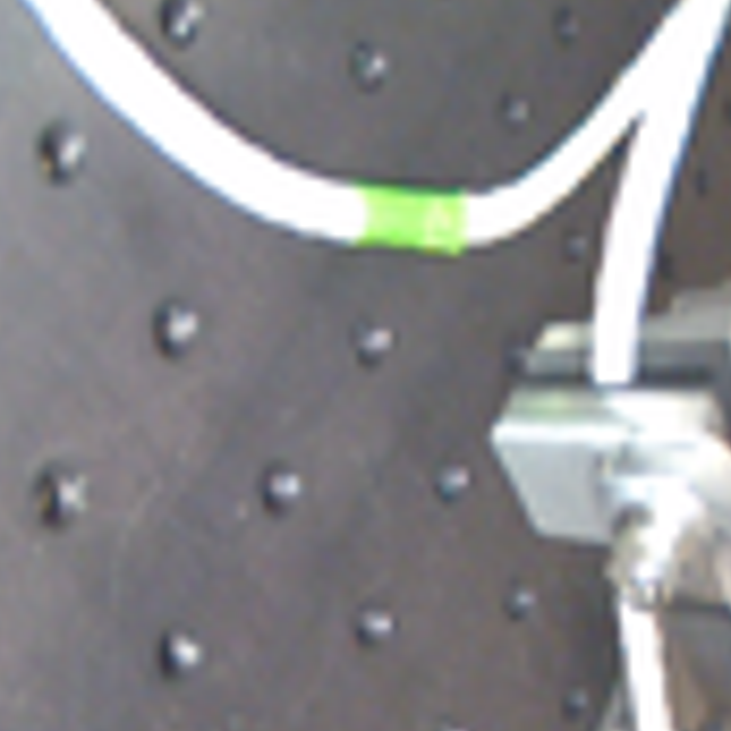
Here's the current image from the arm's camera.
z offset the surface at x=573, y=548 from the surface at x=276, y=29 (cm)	3.7
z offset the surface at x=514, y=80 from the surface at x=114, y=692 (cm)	5.2
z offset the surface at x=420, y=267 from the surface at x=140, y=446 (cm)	3.1
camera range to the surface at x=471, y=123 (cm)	15.7
